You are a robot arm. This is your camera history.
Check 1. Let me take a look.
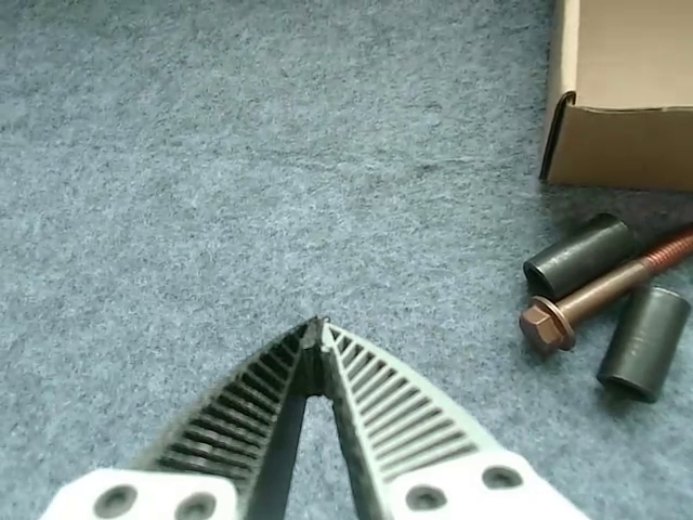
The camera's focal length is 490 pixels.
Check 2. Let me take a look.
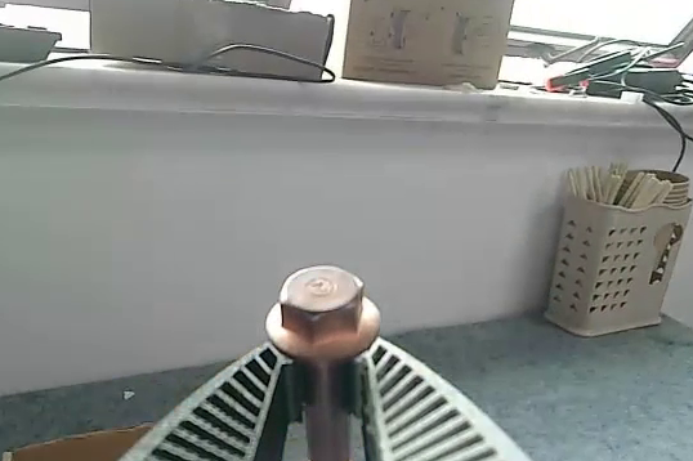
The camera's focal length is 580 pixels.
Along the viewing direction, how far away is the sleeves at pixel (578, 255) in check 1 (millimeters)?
168 millimetres

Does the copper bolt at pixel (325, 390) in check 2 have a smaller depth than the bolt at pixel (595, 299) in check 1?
yep

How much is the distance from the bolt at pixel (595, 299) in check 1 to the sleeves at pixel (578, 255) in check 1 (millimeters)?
16 millimetres

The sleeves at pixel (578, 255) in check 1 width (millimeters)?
17 millimetres

